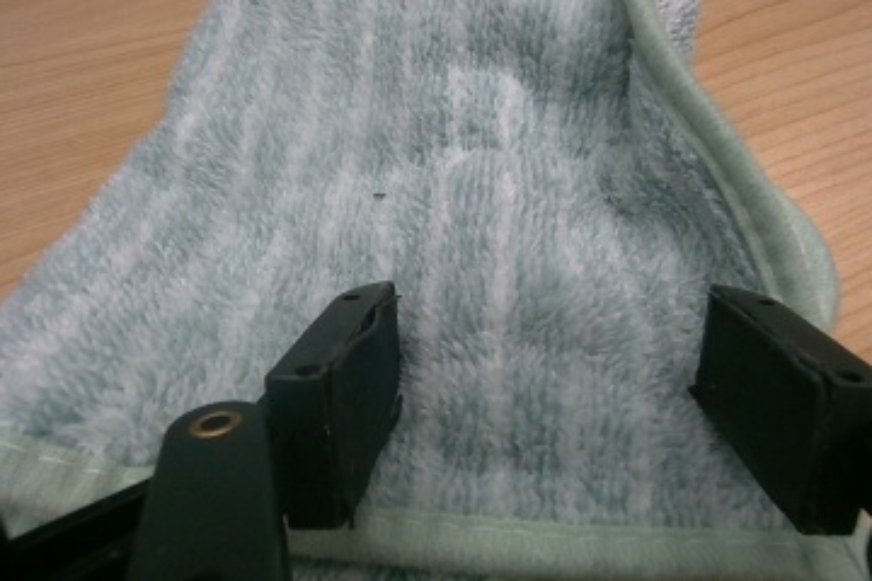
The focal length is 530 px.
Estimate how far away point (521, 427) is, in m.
0.087
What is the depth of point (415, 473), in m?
0.085
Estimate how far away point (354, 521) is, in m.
0.080
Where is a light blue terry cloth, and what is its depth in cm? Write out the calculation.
Location: (483, 151)
Opposite edges: (20, 289), (834, 289)
Span in the image = 834 − 20 = 814 px
Actual span ≈ 16.2 cm
Depth = focal length × actual span ÷ span in the image = 530 × 16.2 ÷ 814 = 10.5 cm
